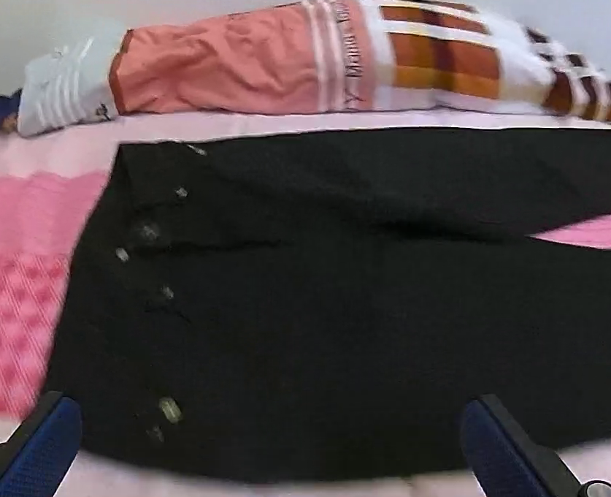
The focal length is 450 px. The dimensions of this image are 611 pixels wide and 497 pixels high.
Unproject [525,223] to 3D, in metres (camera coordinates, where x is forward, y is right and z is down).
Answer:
(0.413, 0.219, -0.026)

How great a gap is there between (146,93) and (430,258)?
44.2cm

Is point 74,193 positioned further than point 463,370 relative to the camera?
Yes

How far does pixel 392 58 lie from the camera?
0.532m

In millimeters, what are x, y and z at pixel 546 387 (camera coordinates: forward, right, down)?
(273, 170, 94)

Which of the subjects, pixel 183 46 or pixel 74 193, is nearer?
pixel 74 193

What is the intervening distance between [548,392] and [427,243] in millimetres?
162

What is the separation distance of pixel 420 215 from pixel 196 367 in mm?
239

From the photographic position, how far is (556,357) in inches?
11.41

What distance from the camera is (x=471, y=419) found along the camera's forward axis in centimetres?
10.0

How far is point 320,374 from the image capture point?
282mm

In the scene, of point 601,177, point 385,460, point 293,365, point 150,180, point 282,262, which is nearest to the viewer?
point 385,460

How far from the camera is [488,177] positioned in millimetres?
469

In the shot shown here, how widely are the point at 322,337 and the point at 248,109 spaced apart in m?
0.374

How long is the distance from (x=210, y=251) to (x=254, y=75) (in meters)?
0.307

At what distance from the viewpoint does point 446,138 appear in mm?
528

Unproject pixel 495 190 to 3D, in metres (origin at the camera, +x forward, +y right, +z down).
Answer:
(0.450, 0.203, -0.062)

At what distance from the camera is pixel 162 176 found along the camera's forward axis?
1.419 ft

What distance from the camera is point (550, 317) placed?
0.315m

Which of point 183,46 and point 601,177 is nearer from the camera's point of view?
point 601,177

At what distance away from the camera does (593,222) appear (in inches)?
16.50

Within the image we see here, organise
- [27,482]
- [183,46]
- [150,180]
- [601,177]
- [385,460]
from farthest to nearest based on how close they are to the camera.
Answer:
[183,46] > [601,177] > [150,180] > [385,460] > [27,482]

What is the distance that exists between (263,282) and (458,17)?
489 mm
